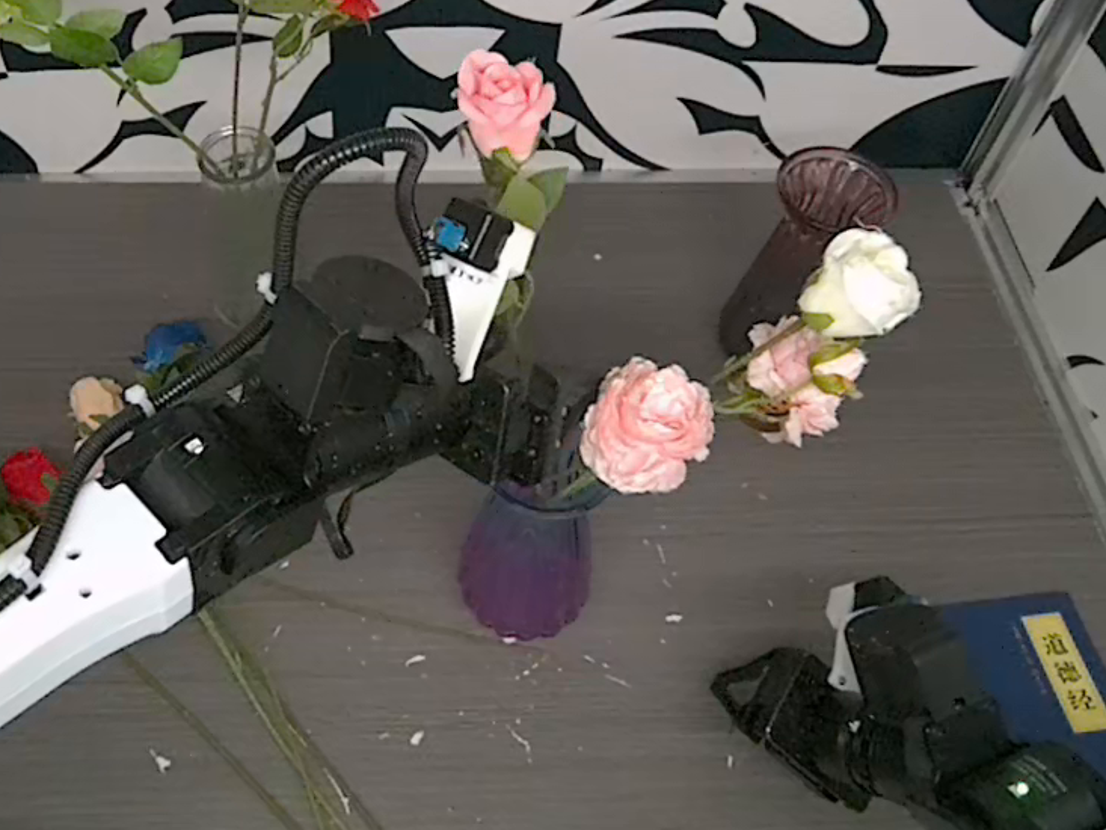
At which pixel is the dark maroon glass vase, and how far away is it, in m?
(827, 193), 0.987 m
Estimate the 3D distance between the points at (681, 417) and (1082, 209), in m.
0.714
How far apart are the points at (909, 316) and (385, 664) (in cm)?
49.7
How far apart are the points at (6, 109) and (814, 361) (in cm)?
89.3
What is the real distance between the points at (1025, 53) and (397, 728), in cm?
91.4
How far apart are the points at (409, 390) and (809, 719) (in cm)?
38.4
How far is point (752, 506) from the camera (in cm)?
99.8
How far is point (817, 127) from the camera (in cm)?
126.4
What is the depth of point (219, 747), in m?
0.863
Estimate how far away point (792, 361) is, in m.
0.664
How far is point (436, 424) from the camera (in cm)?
61.0
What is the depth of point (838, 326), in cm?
60.5
